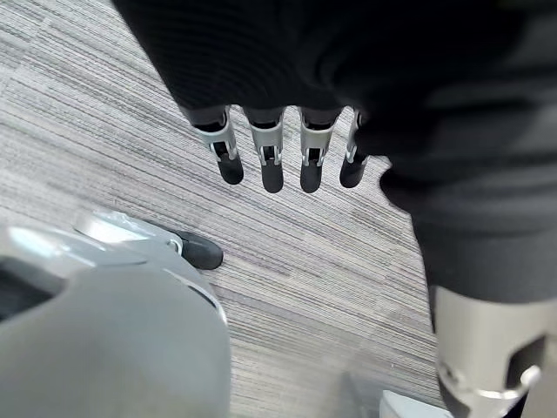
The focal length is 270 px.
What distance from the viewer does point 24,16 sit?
0.446 metres

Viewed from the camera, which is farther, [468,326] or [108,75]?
[108,75]

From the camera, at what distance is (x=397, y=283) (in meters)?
0.628

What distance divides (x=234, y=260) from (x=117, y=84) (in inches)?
14.98

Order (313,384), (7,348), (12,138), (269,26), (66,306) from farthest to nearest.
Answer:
(313,384), (12,138), (66,306), (7,348), (269,26)

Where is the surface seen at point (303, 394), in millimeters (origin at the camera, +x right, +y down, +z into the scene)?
(40, 363, 582)

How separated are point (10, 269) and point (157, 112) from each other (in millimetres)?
445

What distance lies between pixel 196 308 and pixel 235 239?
14.70 inches

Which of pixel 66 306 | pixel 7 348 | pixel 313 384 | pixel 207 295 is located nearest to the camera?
pixel 7 348

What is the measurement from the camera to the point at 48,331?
0.099 meters

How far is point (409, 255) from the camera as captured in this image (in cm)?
63.0

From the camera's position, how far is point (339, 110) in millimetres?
117

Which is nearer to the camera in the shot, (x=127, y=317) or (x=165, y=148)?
(x=127, y=317)

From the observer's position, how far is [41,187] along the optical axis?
46.5 centimetres

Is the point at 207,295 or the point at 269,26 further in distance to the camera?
the point at 207,295

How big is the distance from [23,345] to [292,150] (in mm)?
522

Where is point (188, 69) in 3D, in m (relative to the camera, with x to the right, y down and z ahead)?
(-0.025, -0.040, 0.071)

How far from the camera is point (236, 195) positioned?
0.540m

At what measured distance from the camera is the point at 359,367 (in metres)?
0.613

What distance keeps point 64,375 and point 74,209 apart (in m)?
0.490

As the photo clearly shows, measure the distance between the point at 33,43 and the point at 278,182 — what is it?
0.567 meters

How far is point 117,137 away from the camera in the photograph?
487mm

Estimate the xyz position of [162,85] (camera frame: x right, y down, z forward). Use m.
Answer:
(-0.222, -0.253, 0.497)
